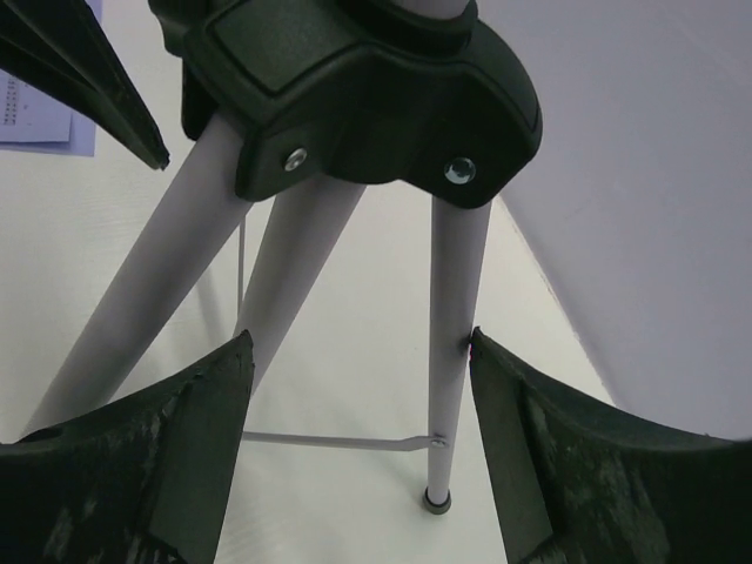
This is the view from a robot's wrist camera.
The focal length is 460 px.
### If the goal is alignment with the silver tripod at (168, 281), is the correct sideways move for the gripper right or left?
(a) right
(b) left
(b)

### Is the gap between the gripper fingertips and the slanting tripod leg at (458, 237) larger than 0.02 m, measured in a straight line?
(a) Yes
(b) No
(a)

